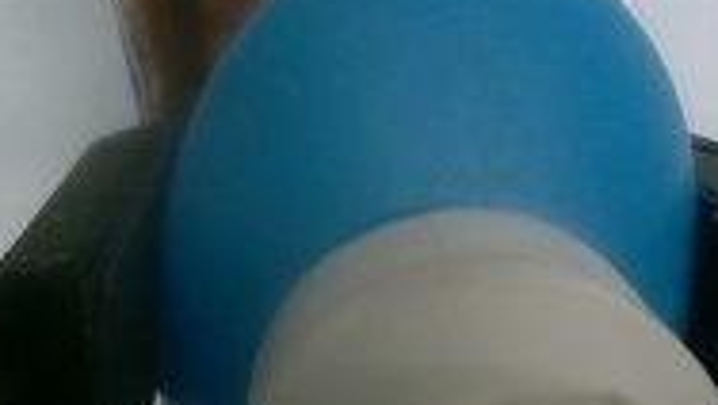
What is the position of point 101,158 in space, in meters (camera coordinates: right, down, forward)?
(-0.030, -0.005, 0.096)

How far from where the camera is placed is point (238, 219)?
0.262 feet

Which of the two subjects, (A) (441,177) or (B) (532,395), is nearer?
(B) (532,395)

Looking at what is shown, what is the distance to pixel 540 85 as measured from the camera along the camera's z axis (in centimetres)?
8.0

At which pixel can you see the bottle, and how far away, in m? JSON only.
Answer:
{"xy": [410, 127], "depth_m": 0.076}

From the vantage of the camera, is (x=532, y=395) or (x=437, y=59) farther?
(x=437, y=59)

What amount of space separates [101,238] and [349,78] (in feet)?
0.091

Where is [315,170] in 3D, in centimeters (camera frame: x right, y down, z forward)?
(-0.4, -0.3, 7.6)

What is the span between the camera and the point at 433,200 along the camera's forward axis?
2.89 inches

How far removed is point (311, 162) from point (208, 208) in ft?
0.042

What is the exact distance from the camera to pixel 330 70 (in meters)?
0.079

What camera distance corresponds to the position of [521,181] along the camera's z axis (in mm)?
76

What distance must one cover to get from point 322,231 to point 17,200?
0.354 meters

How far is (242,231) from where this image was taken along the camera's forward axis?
79mm

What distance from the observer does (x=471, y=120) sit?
77mm

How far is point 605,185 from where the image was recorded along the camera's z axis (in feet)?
0.267
